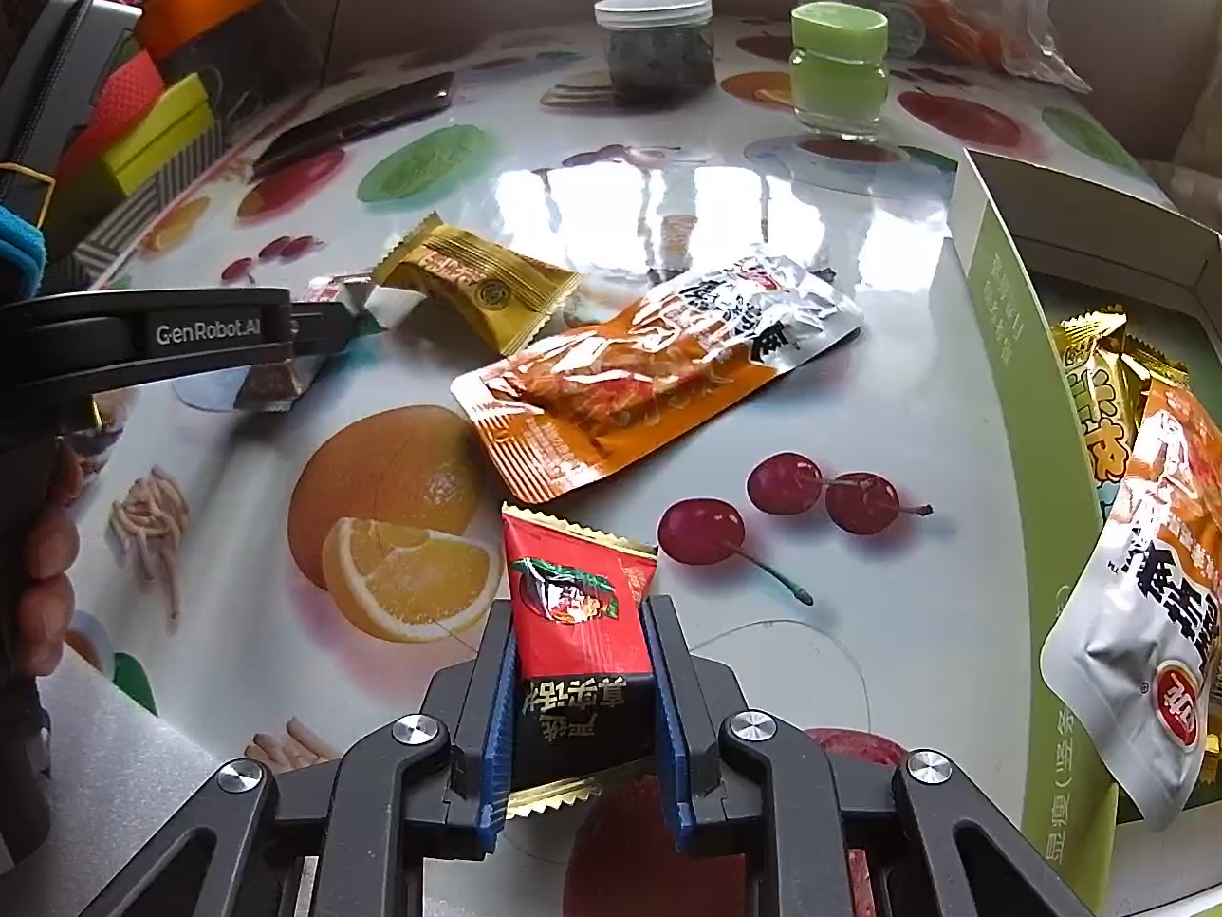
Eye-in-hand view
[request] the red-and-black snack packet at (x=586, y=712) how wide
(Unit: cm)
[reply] 2.3 cm
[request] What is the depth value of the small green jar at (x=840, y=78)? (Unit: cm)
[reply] 22.0 cm
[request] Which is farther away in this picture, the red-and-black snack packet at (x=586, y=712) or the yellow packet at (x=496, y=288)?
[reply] The yellow packet
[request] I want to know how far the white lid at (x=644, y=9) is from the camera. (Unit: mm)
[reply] 247 mm
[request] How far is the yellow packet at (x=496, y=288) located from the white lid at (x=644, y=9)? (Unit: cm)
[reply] 21.2 cm
